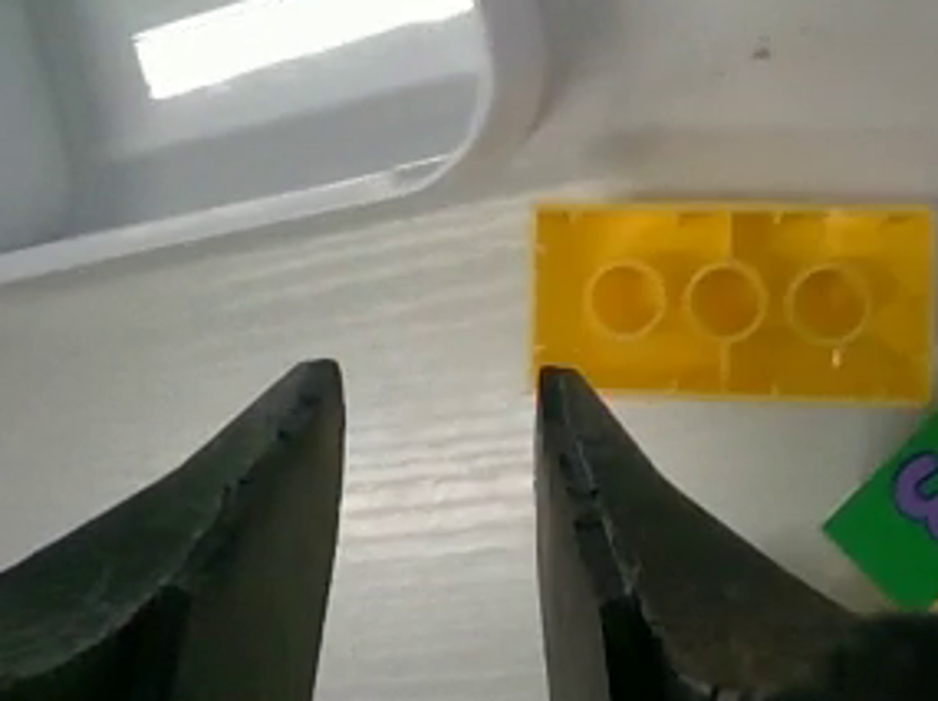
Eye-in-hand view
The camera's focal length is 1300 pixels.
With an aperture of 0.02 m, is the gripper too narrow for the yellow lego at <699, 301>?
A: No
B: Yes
B
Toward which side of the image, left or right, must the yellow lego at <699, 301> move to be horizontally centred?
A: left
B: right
A
